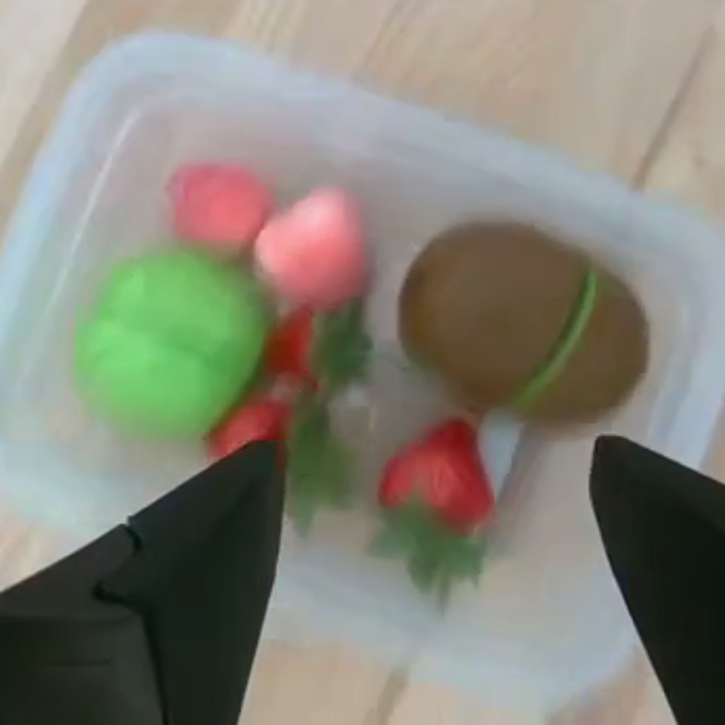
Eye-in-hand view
- Determine whether the brown kiwi located at (520, 321) is wider than 1 inch. (yes/no)
- yes
- Estimate how far from the lens the brown kiwi located at (520, 321) is.
- 6.2 inches
